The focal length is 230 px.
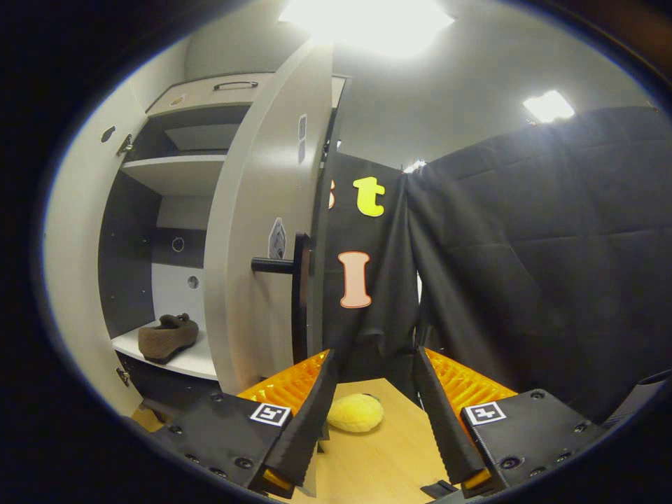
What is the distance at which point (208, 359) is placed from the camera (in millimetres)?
372

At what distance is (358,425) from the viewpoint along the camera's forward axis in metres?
0.45

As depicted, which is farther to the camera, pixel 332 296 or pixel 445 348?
pixel 332 296

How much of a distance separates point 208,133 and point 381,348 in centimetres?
134.9

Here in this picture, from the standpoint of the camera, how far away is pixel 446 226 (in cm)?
95.6

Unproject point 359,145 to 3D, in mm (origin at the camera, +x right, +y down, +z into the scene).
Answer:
(121, -772, 1267)

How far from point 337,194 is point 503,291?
97.5cm

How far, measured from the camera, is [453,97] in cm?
117.0

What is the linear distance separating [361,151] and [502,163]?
85.7 cm

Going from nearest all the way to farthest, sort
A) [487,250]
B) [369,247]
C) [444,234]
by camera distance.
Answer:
[487,250]
[444,234]
[369,247]

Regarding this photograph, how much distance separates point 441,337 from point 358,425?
2.188 ft

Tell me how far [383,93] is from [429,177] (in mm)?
907

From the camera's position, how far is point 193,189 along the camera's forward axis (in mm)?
509

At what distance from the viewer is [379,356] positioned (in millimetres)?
1132

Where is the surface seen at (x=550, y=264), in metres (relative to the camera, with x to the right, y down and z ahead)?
(0.671, 0.043, 0.459)

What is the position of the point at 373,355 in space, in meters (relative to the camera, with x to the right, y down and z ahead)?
(0.191, 0.665, 1.127)

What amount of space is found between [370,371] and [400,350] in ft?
0.77

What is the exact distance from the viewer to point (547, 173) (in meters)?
0.46

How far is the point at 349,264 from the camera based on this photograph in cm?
116.5

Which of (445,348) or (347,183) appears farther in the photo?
(347,183)

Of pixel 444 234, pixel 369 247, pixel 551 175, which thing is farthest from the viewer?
pixel 369 247

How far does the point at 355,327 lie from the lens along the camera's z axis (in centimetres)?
113.4

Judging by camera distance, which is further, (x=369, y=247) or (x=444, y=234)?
(x=369, y=247)
